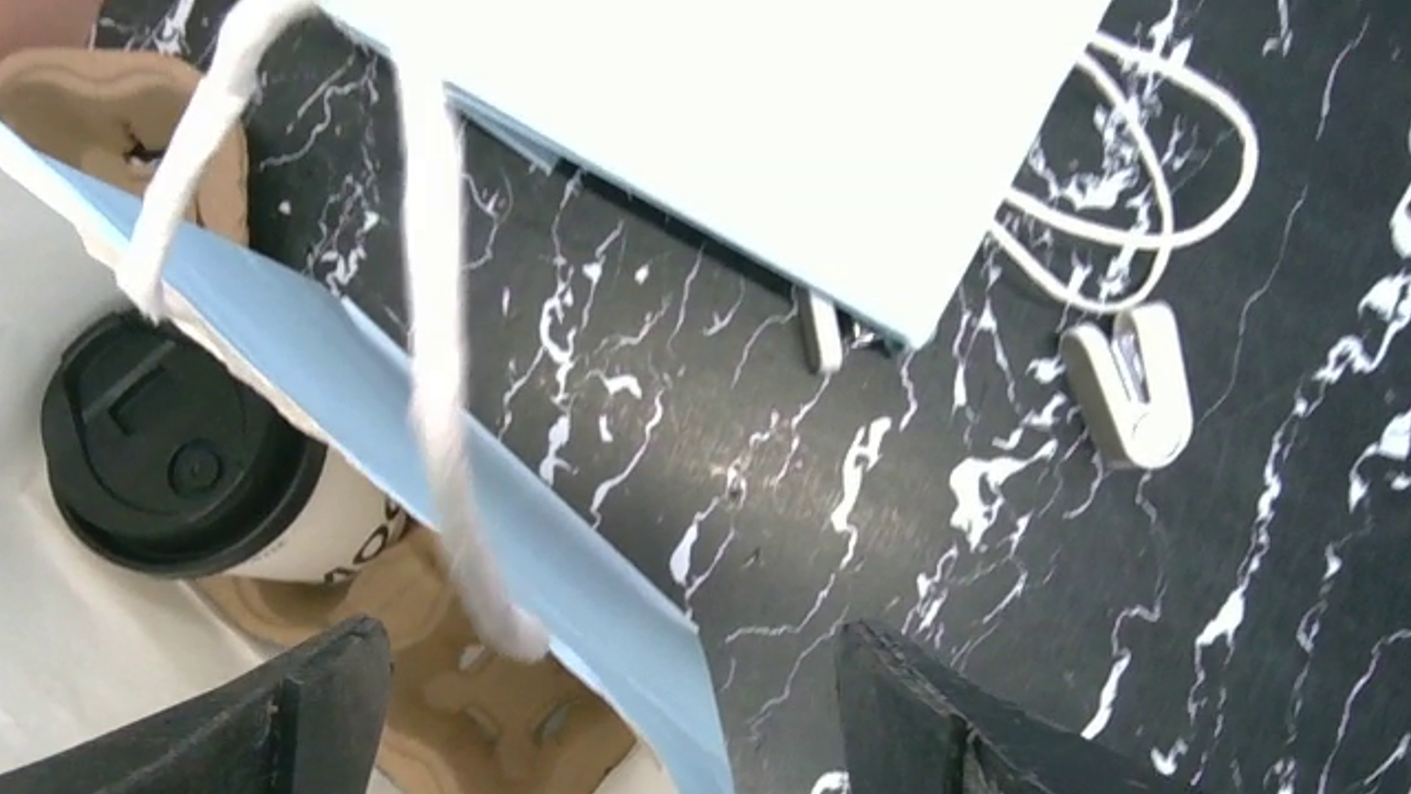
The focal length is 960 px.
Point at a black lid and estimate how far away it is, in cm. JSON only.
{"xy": [184, 468], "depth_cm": 27.9}
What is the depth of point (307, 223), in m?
0.409
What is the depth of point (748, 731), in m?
0.424
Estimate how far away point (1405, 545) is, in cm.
42.2
